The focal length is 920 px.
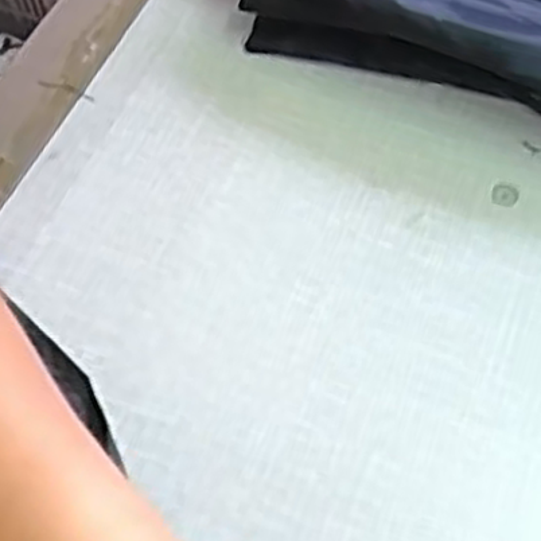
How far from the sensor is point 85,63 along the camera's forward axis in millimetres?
519

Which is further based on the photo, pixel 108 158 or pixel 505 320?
pixel 108 158

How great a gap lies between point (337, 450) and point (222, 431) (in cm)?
5.1

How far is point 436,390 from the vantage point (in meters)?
0.421

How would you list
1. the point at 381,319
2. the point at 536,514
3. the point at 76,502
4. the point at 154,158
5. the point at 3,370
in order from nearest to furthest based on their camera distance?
the point at 76,502 < the point at 3,370 < the point at 536,514 < the point at 381,319 < the point at 154,158

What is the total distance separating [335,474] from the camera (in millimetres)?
410

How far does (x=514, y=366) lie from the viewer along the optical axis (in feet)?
1.391

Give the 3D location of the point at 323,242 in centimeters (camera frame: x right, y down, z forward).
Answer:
(2.7, -1.4, 46.1)

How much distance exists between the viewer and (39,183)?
485mm

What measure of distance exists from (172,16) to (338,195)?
0.521 feet

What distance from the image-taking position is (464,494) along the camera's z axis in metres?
0.403

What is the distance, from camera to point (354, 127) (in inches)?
19.36

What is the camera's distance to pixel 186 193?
474mm

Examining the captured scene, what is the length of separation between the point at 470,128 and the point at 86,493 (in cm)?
31.6

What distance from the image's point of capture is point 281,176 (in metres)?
0.477

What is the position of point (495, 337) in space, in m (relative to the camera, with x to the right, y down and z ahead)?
(0.107, 0.032, 0.432)

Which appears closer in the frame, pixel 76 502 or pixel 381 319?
pixel 76 502

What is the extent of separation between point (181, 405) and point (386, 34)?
0.717 ft

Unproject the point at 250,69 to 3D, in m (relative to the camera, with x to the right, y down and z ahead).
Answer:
(-0.011, -0.113, 0.514)

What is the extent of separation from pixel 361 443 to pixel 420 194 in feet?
0.435

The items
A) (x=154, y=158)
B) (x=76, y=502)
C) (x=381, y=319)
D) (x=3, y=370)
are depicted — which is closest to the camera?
(x=76, y=502)

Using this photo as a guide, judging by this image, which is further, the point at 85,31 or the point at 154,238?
the point at 85,31

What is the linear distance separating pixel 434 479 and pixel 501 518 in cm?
3.2
